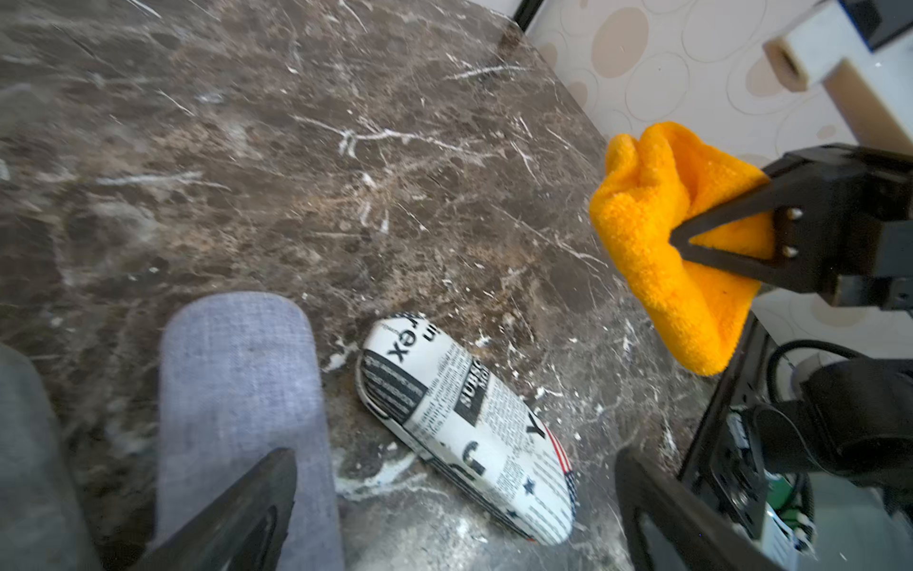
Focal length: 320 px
does the gripper need to shift right to line up with the grey-blue case seen at (237,386)
Answer yes or no.
No.
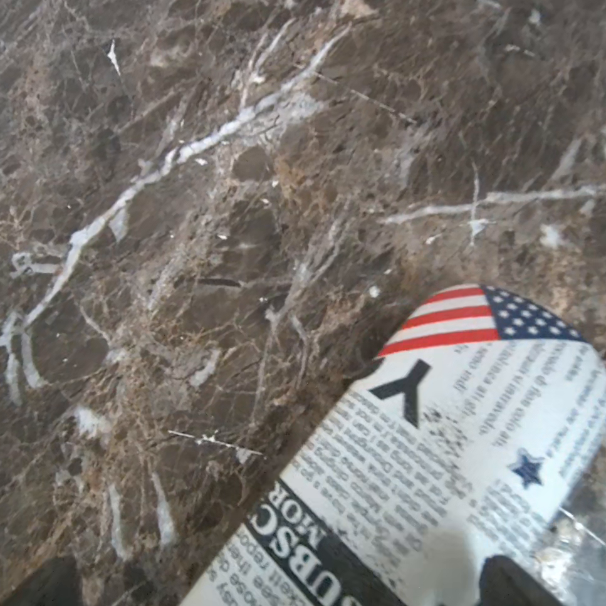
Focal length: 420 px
does the gripper need to shift right to line up with the eyeglass case seen at (429,488)
Answer yes or no.
Yes.
